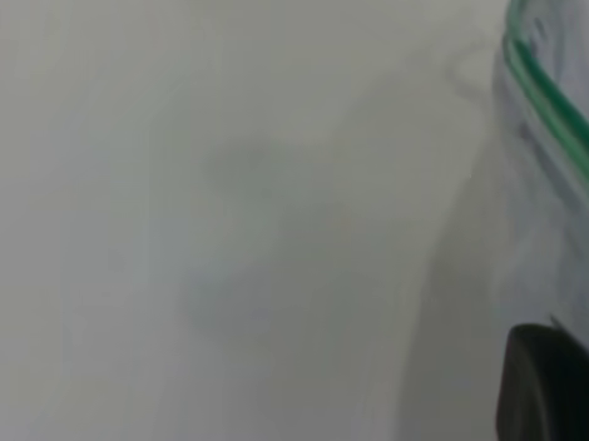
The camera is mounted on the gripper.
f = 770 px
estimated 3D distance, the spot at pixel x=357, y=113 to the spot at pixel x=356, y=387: 6.9in
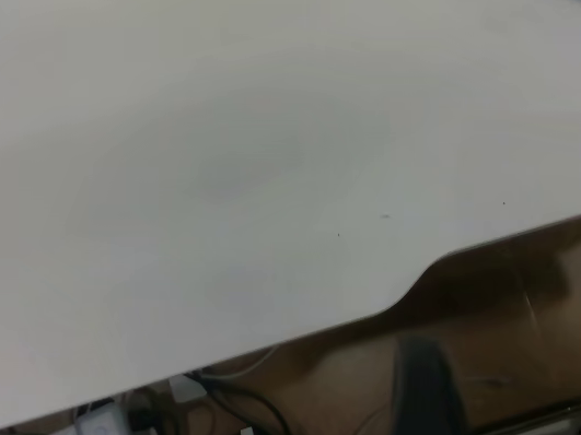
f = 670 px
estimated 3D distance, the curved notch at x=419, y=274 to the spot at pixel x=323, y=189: 3.5in
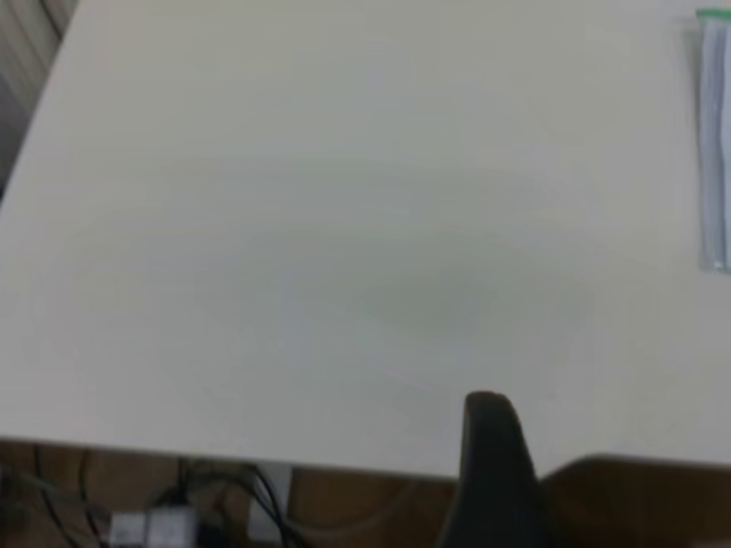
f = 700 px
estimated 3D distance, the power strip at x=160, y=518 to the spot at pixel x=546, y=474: 31.8in
